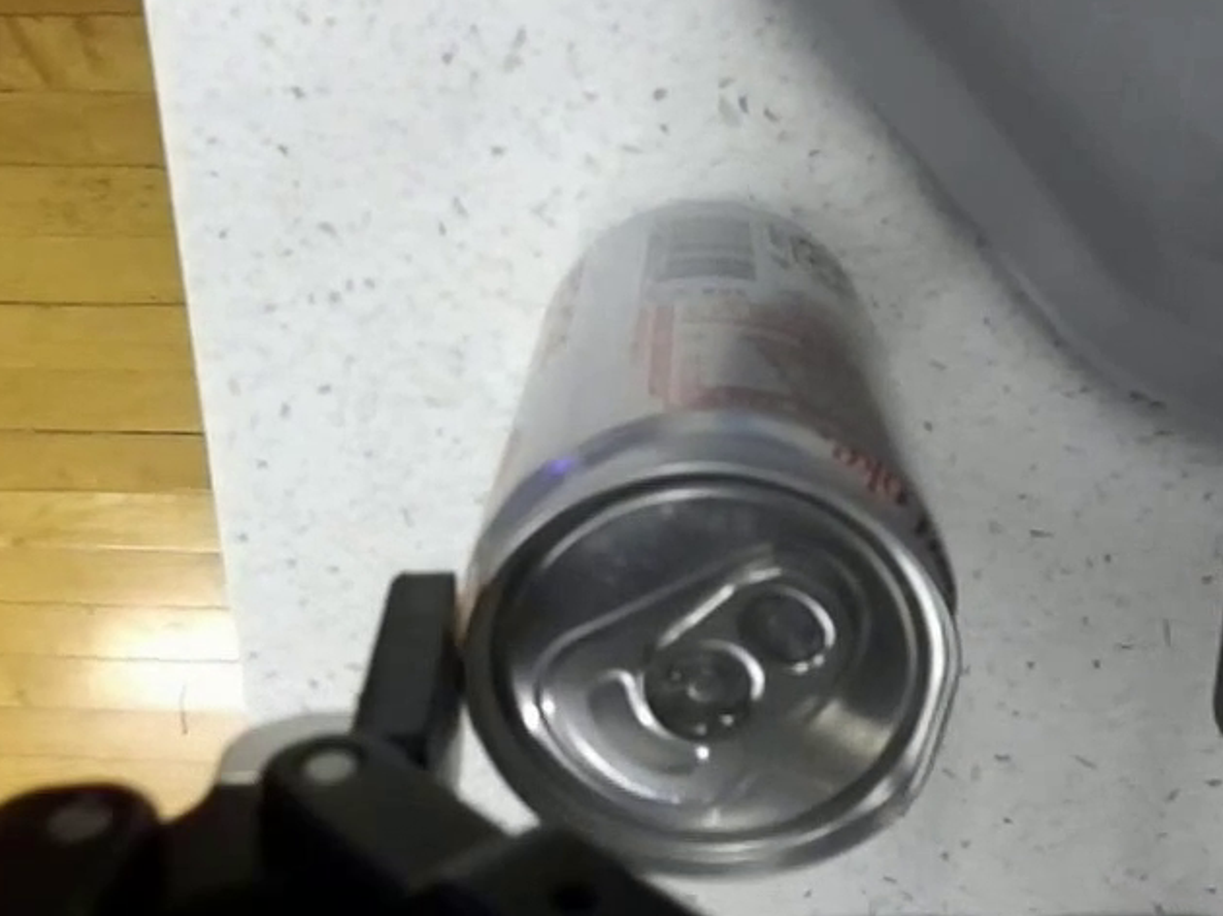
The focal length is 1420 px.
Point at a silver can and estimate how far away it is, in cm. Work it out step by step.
Pixel: (713, 637)
Edges: (480, 537), (936, 537)
Size in pixels = 936 - 480 = 456 px
Physical size ≈ 4.9 cm
Depth = focal length * physical size / size in pixels = 1420 * 4.9 / 456 = 15.3 cm
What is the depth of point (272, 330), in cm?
25.3
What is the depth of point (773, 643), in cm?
15.2
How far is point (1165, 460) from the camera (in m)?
0.248
